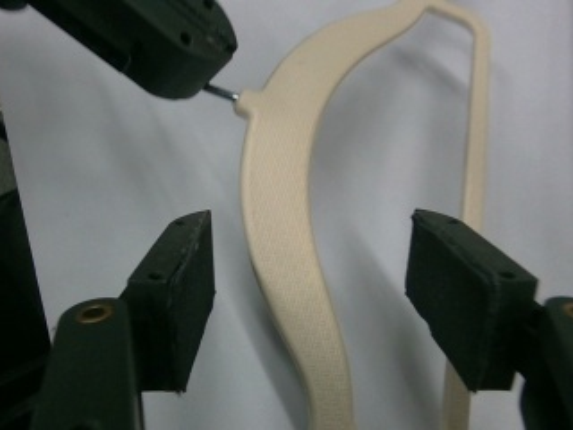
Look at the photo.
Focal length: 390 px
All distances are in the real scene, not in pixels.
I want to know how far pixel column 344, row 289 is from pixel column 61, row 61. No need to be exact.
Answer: It comes to 7 in.
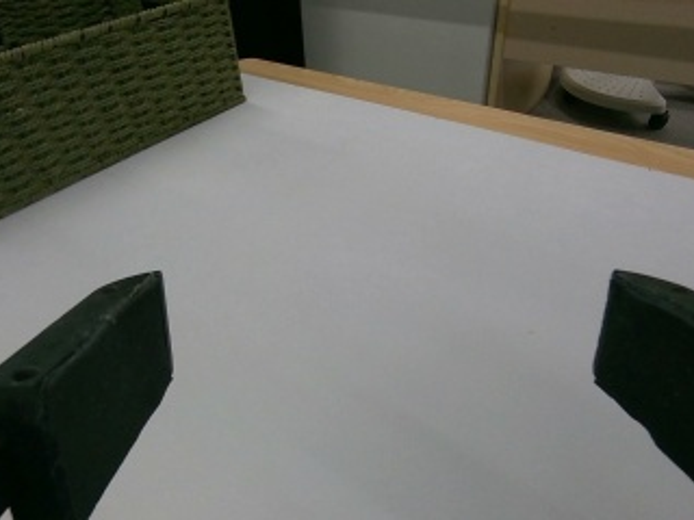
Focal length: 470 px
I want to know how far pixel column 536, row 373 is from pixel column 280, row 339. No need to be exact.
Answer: It comes to 6 in.
